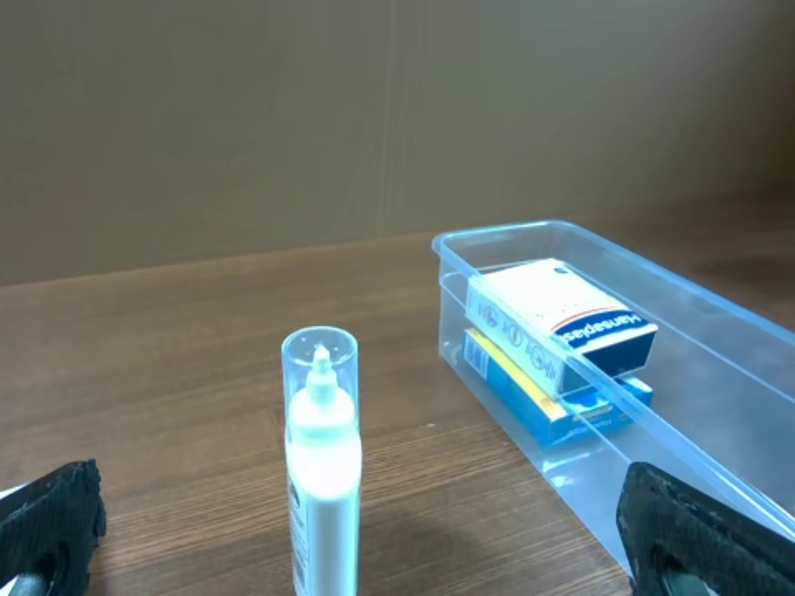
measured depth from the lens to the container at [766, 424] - 31.4 cm.
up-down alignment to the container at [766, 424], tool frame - Down: 13.2 cm.
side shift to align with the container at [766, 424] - Right: 23.7 cm.
